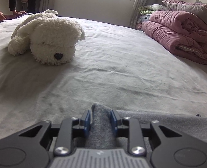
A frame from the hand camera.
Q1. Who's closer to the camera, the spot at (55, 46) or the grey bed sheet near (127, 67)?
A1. The closer one is the spot at (55, 46).

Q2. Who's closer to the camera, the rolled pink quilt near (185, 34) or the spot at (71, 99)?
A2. The closer one is the spot at (71, 99).

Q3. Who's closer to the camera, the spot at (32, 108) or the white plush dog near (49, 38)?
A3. The closer one is the spot at (32, 108).

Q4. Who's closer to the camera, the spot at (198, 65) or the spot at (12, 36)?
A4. The closer one is the spot at (12, 36).

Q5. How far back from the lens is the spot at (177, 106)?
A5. Approximately 0.258 metres.

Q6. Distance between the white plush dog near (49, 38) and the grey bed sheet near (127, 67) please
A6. About 0.228 metres, straight-line.

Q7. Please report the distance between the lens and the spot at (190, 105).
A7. That's 0.268 metres.

